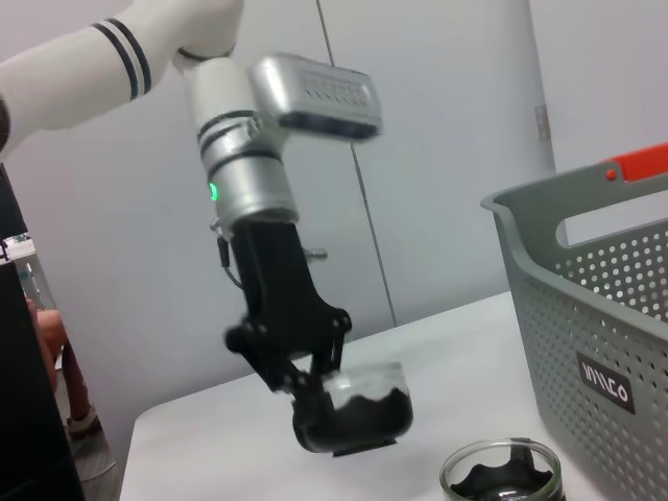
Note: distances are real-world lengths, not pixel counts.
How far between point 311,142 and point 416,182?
150mm

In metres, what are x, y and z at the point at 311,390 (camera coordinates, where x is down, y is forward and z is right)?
(0.090, 0.413, -0.019)

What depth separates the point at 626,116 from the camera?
69.8cm

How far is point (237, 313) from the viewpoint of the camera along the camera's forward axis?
0.83 metres

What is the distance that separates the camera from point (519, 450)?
44.7 cm

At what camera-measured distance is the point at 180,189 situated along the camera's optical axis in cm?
79.0

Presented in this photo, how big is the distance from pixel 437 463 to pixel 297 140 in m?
0.45

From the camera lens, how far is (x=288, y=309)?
0.43m

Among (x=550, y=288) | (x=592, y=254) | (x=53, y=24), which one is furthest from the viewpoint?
(x=53, y=24)

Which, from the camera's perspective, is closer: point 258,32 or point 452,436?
point 452,436

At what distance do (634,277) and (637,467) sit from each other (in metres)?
0.23

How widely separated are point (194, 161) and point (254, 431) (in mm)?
340

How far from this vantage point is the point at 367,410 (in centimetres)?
41.0

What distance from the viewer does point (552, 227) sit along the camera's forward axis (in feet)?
1.76

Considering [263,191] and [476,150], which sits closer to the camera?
[263,191]

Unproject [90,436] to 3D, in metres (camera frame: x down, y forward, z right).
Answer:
(0.721, 2.510, -0.984)

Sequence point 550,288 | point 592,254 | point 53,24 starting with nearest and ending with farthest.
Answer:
point 550,288 < point 592,254 < point 53,24

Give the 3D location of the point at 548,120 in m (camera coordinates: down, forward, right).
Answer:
(-0.174, 0.831, 0.271)

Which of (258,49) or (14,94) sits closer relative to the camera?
(14,94)

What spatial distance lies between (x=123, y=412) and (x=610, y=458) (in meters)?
0.62

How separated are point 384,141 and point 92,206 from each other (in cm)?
37.4

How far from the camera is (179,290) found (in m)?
0.81

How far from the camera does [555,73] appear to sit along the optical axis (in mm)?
789
